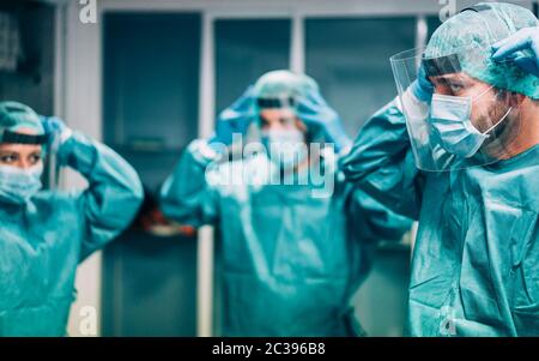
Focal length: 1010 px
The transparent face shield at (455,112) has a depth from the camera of 185.5 centimetres.
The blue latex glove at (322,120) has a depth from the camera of 233.1 centimetres.
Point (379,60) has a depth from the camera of 273.1 centimetres.
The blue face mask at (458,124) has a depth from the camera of 185.5 centimetres.
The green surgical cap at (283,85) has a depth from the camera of 235.3 centimetres.
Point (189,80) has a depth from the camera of 295.0 centimetres.
